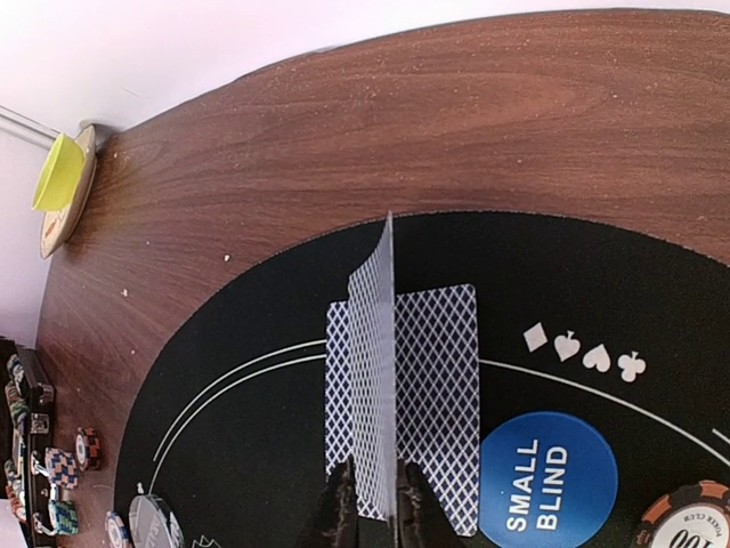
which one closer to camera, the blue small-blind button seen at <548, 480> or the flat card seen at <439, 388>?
The blue small-blind button is nearer the lens.
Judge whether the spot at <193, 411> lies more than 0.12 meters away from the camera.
yes
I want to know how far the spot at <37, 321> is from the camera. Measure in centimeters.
45.6 centimeters, roughly.
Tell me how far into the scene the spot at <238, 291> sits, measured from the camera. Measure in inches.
Depth: 7.5 inches.
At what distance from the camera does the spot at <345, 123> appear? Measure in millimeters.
184 millimeters, roughly.
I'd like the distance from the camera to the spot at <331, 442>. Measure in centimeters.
About 14.1 centimeters from the camera.
